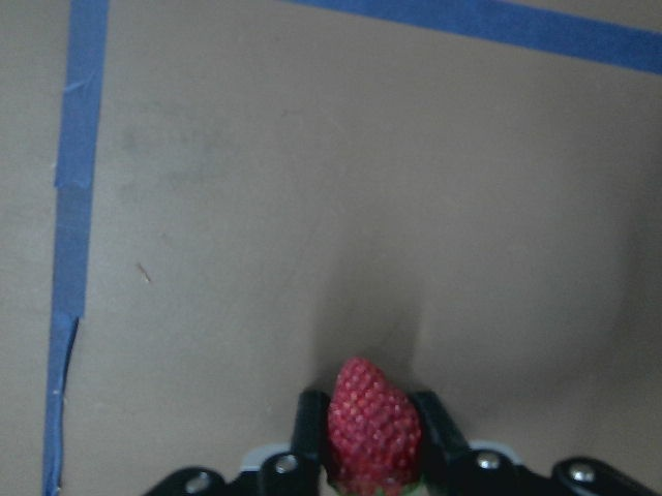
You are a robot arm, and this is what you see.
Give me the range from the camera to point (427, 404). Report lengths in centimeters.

14.6

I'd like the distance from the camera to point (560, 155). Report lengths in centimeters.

13.3

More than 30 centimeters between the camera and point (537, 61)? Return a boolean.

False

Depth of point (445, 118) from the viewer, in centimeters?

13.1

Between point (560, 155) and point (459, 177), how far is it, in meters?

0.028

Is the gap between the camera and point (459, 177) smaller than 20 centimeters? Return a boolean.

True

